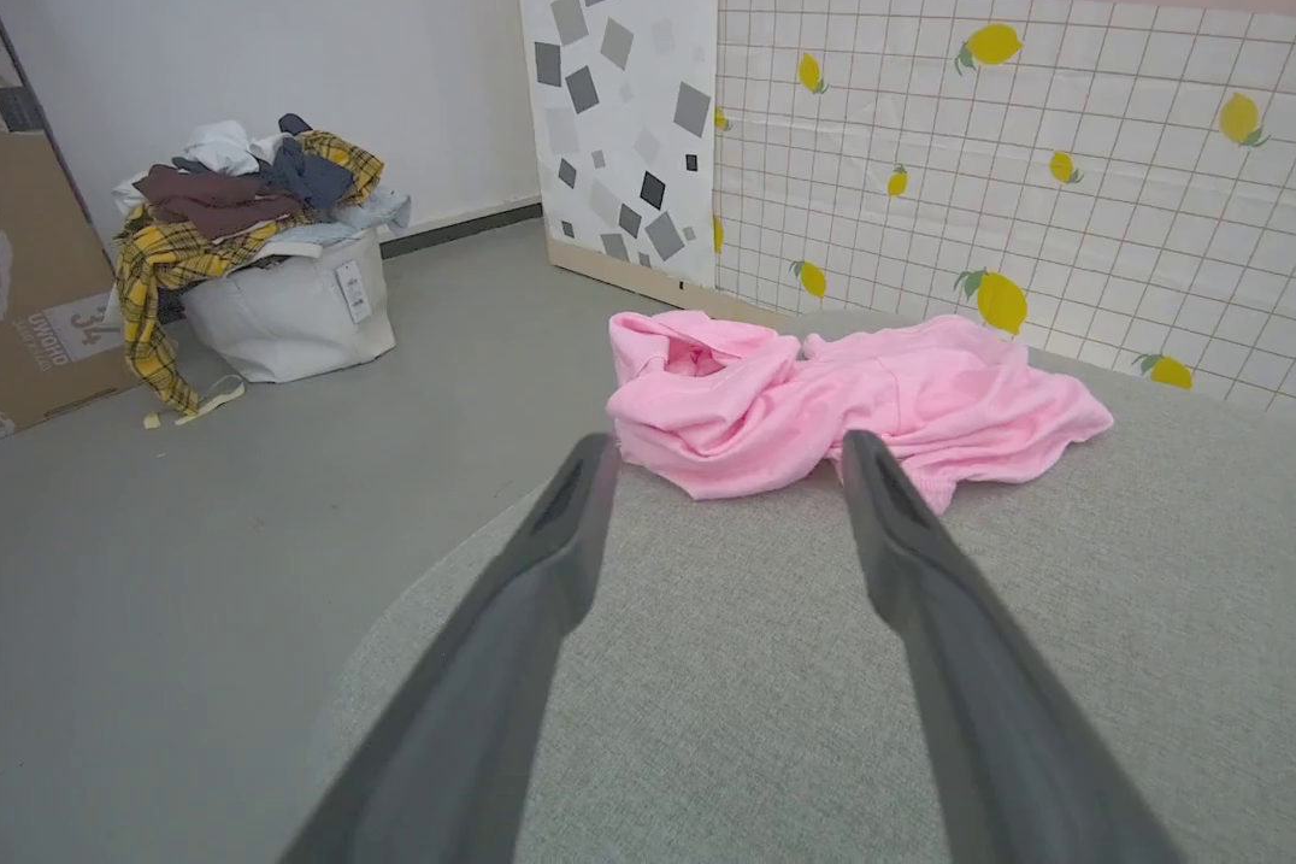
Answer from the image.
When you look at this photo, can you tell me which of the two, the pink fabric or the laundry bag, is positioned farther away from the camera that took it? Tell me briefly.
the laundry bag
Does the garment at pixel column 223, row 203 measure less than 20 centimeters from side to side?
yes
